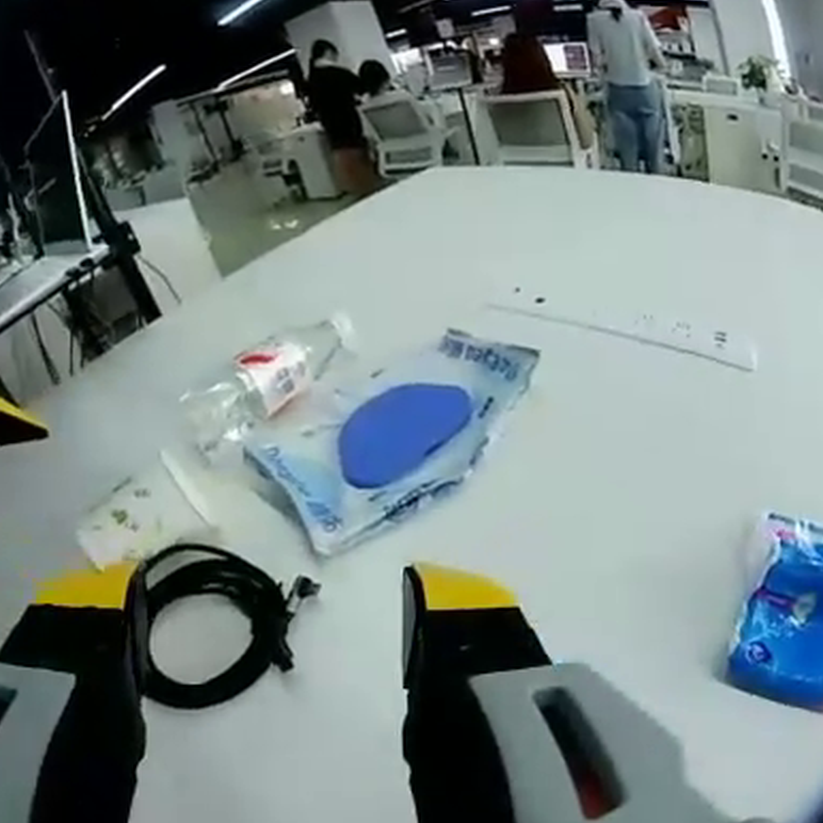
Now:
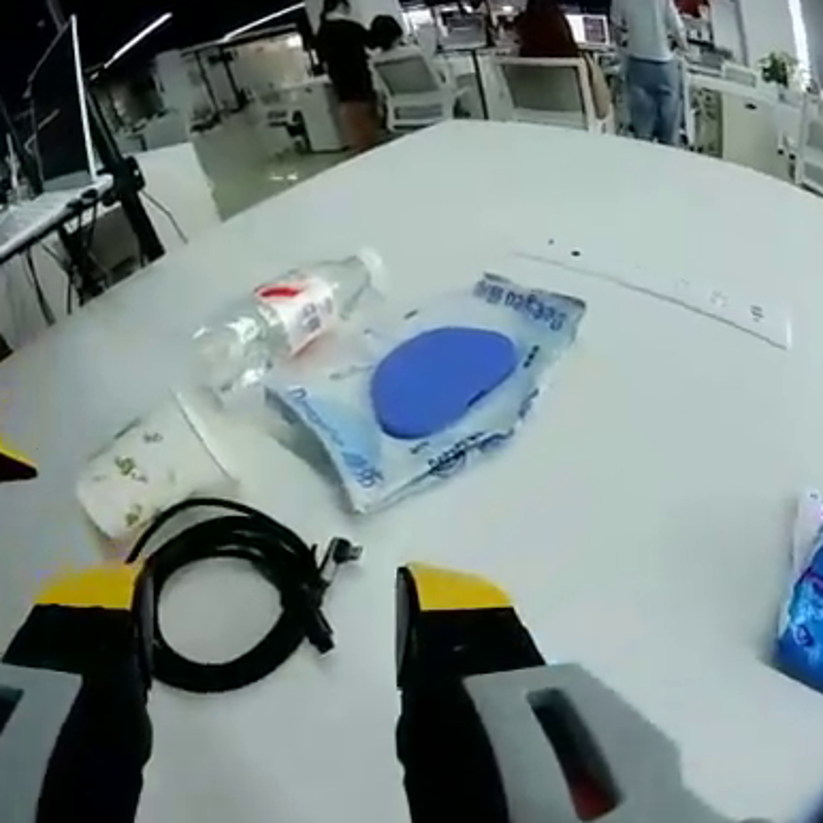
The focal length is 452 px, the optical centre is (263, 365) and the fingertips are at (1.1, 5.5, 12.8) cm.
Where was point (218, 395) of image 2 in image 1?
[204, 452]
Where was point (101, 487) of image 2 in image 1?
[99, 535]
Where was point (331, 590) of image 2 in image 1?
[296, 621]
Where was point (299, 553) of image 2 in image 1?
[268, 589]
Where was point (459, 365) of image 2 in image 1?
[418, 419]
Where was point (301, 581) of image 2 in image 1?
[270, 612]
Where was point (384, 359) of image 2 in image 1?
[351, 416]
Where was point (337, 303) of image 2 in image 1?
[310, 366]
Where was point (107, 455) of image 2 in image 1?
[105, 507]
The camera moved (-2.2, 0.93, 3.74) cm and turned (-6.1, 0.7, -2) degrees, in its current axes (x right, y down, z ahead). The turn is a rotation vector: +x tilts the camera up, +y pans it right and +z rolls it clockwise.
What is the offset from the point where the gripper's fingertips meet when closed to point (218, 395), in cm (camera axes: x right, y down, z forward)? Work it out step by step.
In image 1: (204, 452)
Lens distortion: small
Without the rotation = (204, 452) rotated by (6.1, -0.7, 2) degrees = (197, 401)
Parallax in x = 197 - 218 = -21 px
Pixels from centre = 197 - 263 = -66 px
Depth = (focal length × move right - pixels from centre × move ahead) / parallax = (452 × (-2.2) - (-66) × 3.74) / (-21) = (-994.4 - (-246.84)) / (-21) = -747.56 / (-21) = 35.6 cm
Right of the camera = (x - centre x) × depth / focal length = (218 - 263) × 35.6 / 452 = -3.5 cm
Down from the camera = (y - centre y) × depth / focal length = (395 - 365) × 35.6 / 452 = 2.4 cm
From the fingertips = (right, down, depth) - fingertips = (-3.5, 2.4, 35.6) - (1.1, 5.5, 12.8) = (-4.6, -3.1, 22.8) cm
Is that point where the fingertips would close? no
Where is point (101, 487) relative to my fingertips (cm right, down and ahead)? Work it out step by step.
In image 1: (99, 535)
Lens distortion: too large to triangulate
Depth ≈ 23.1 cm
Right of the camera ≈ -9.0 cm
Down from the camera ≈ 6.7 cm
From the fingertips = (right, down, depth) - fingertips = (-9.0, 6.7, 23.1) - (1.1, 5.5, 12.8) = (-10.1, 1.2, 10.3) cm
Is that point where the fingertips would close? no
